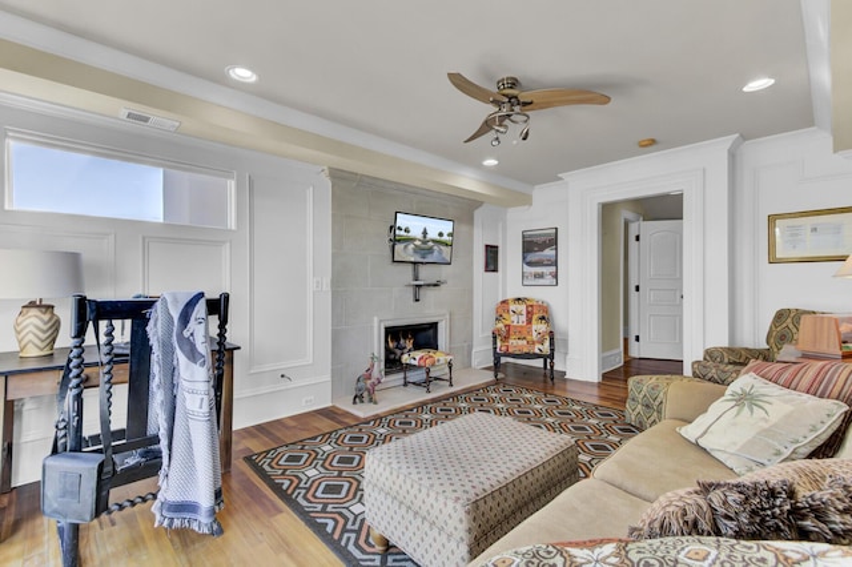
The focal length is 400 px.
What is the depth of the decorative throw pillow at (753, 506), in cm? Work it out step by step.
Opposite edges: (703, 497), (795, 494)
Physical size ~ 14.6 cm
Apparent size = sqrt((795 - 703)**2 + (497 - 494)**2) = 92 px
Depth = focal length * physical size / apparent size = 400 * 14.6 / 92 = 63.5 cm
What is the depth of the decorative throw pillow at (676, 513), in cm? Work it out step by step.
Opposite edges: (628, 532), (715, 526)
Physical size ~ 14.5 cm
Apparent size = sqrt((715 - 628)**2 + (532 - 526)**2) = 87 px
Depth = focal length * physical size / apparent size = 400 * 14.5 / 87 = 66.7 cm
